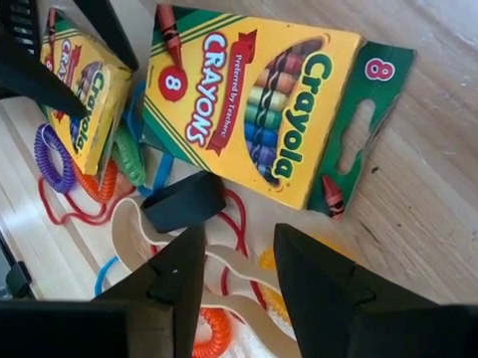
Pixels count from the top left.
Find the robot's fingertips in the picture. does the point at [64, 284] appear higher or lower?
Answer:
In the picture, the point at [64, 284] appears lower than the robot's fingertips.
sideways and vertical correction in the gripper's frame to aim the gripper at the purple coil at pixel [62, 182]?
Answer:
Move 12.8cm left and 3.6cm down.
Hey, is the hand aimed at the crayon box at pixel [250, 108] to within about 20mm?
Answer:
No
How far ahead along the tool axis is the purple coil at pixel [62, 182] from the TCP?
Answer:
Estimated 14.3cm.
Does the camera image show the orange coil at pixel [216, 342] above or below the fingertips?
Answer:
In the camera image, the orange coil at pixel [216, 342] is below the fingertips.
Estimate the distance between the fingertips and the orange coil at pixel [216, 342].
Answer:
I estimate 10.9cm.
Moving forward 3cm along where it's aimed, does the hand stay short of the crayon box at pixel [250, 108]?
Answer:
Yes
